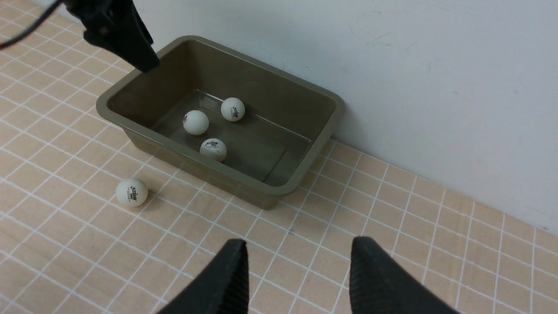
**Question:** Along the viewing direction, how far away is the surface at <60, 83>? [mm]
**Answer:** 679 mm.

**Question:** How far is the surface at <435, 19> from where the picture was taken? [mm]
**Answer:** 481 mm.

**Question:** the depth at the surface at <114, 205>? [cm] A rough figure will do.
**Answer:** 54 cm.

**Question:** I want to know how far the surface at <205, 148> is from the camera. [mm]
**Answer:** 584 mm.

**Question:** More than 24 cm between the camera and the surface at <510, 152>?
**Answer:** Yes.

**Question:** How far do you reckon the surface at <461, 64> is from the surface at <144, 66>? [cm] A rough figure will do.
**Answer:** 38 cm.

